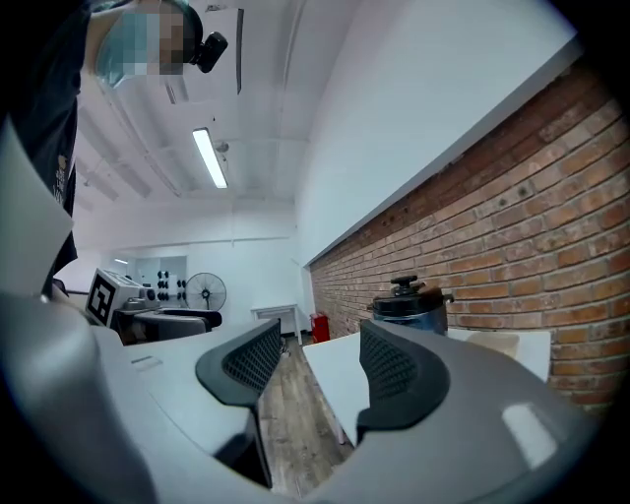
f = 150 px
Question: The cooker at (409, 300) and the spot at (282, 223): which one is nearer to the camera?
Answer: cooker at (409, 300)

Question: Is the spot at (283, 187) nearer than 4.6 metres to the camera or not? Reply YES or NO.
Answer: YES

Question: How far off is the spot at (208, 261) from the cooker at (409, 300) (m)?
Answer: 3.47

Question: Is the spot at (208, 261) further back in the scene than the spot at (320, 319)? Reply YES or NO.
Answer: YES

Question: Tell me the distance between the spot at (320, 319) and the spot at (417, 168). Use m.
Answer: 2.19

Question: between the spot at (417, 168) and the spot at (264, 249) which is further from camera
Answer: spot at (264, 249)

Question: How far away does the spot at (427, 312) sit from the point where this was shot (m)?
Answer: 0.34

